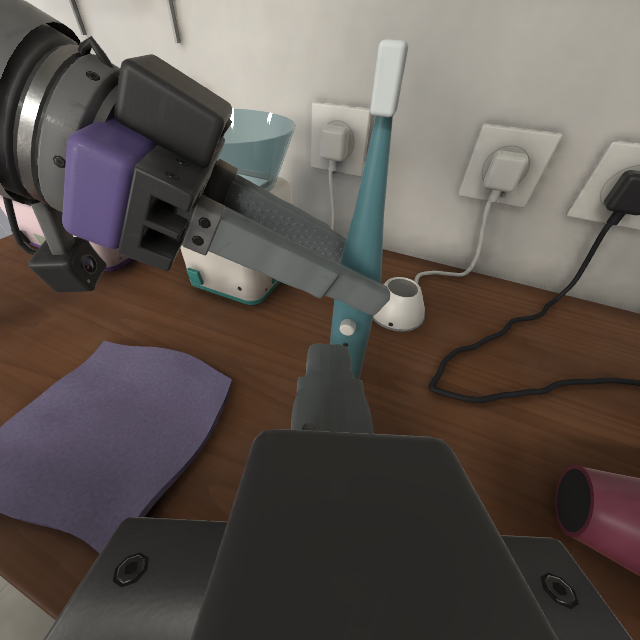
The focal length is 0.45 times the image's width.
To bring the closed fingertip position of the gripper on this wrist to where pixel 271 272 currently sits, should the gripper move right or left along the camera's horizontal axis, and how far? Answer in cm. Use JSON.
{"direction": "left", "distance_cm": 2.8}

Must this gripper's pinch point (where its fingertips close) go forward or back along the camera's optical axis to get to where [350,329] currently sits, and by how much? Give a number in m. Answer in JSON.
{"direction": "forward", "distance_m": 0.027}

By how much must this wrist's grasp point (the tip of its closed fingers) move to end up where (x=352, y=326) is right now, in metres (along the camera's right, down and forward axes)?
(0.016, -0.017, 0.027)

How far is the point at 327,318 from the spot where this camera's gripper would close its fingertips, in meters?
0.22

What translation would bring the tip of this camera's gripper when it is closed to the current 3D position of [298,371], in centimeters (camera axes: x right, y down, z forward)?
(-2.7, 3.4, 15.8)

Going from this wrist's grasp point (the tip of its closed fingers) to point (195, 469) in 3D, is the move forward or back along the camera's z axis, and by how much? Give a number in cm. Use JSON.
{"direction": "forward", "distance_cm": 8.3}

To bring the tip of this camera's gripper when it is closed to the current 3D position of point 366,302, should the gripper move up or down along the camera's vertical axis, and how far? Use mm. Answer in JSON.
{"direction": "up", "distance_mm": 31}

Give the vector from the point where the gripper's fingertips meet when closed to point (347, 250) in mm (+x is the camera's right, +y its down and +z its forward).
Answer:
(11, -60, 5)

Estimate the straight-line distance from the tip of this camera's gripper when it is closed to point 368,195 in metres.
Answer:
0.09

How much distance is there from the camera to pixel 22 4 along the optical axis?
0.10 m

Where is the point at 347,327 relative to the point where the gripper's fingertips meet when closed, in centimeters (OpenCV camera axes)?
(1.3, -1.6, 2.7)

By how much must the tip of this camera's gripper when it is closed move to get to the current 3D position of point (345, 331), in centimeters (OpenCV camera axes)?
(1.2, -1.3, 3.0)

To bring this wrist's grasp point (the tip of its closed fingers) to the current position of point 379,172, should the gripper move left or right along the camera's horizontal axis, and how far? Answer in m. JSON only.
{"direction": "right", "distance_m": 0.023}

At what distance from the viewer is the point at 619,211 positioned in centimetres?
33.8

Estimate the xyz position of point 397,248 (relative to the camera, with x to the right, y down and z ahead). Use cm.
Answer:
(12.9, -11.9, 50.7)

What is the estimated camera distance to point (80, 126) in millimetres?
105

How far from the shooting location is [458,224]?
445 mm
